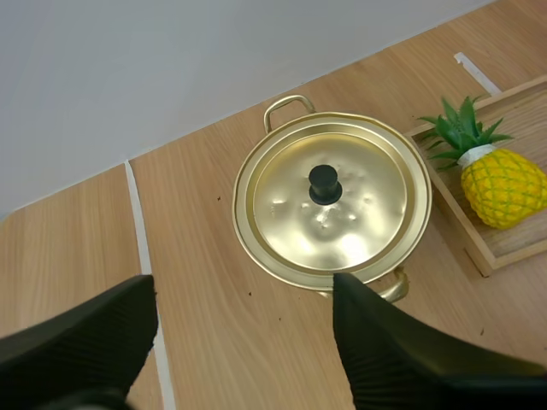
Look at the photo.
Q: If a robot that mixes up left and right were told to grab the one on the left in this view, which of the yellow toy pineapple or the black knob would it grab?
1) the yellow toy pineapple 2) the black knob
A: 1
Q: Suppose someone pokes the yellow toy pineapple so it slides left in the picture; does it go toward the centre or away from the centre of the frame?
1) toward the centre 2) away from the centre
A: 1
